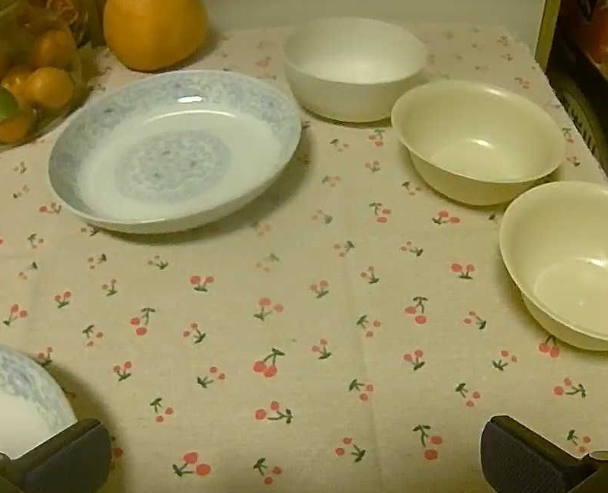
I'd like the distance from the camera to point (466, 117).
Options: 31.4 inches | 15.2 inches
15.2 inches
Compared with point (549, 123), is point (248, 36) closer to the camera?
Options: No | Yes
No
Give the depth of point (433, 92) relative to the camera.
Options: 15.0 inches | 22.0 inches
15.0 inches
From the camera, how far is point (522, 338)?
Options: 11.3 inches | 7.8 inches | 5.4 inches
11.3 inches
Give me the direct distance from point (522, 338) to point (313, 313).
Options: 4.5 inches | 2.5 inches
4.5 inches
Compute the depth of point (209, 256) in camera coordinates.
Options: 13.1 inches | 6.2 inches | 27.6 inches | 58.3 inches
13.1 inches
